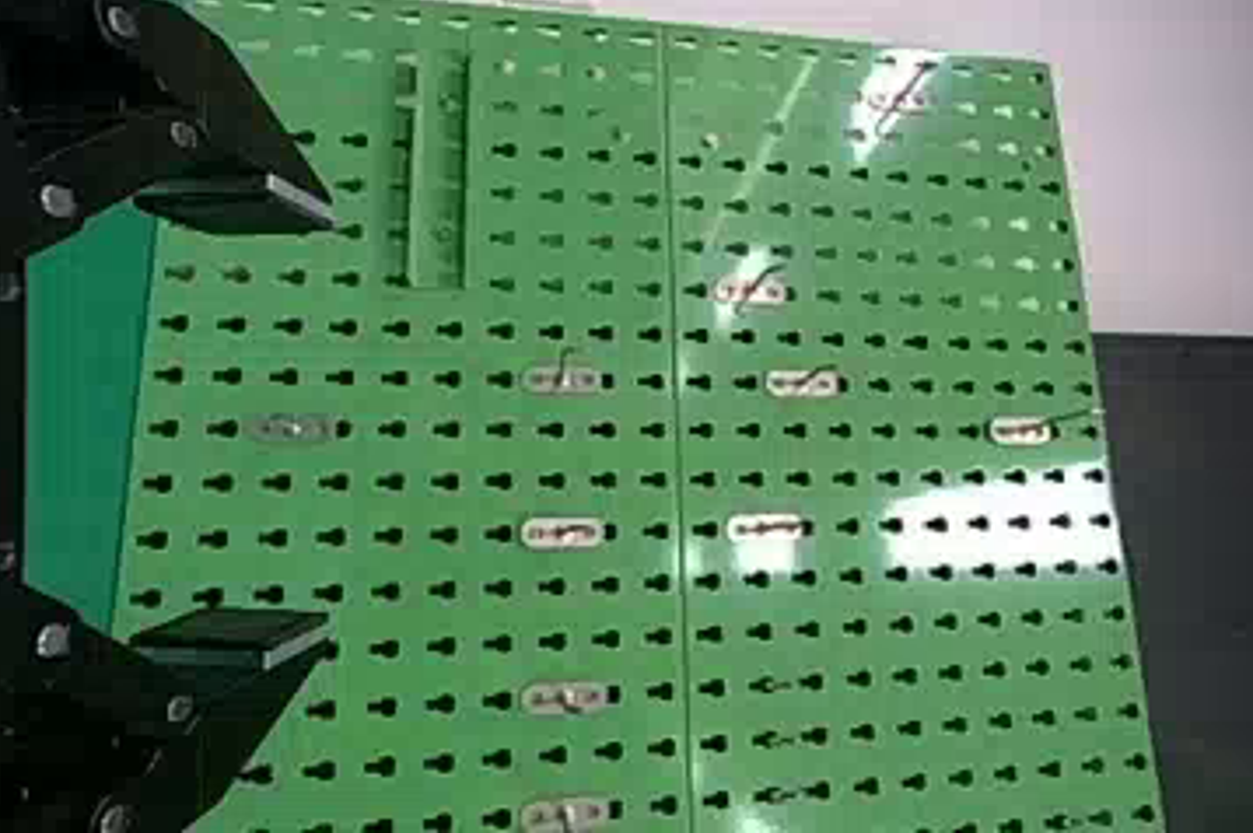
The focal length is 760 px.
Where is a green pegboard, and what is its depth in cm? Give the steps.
Location: (834, 610)
Opposite edges: (141, 414), (1093, 414)
Size in pixels = 1093 − 141 = 952 px
Real size ≈ 109.1 cm
Distance = focal length × real size / size in pixels = 760 × 109.1 / 952 = 87.1 cm
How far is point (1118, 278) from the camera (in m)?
1.140
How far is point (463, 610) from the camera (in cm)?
77.2
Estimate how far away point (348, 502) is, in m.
0.774
